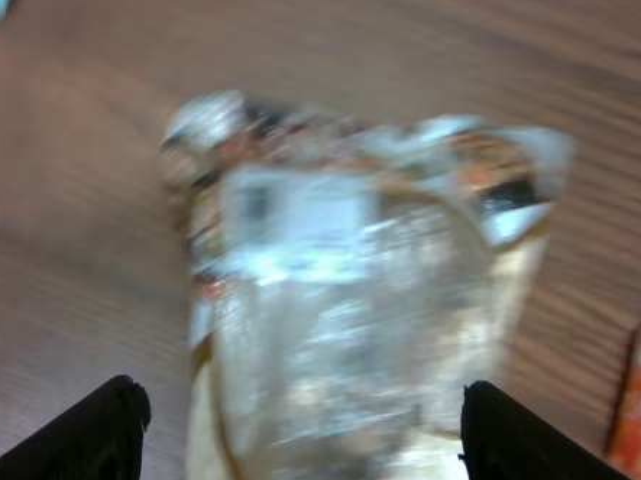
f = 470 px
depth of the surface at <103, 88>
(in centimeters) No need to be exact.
19 cm.
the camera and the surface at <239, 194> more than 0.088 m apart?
Yep.
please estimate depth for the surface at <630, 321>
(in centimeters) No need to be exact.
23 cm.
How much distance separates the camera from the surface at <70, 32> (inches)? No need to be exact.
7 in.
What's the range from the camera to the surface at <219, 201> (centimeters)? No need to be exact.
20 cm.
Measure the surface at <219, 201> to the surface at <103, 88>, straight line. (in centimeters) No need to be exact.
7 cm.
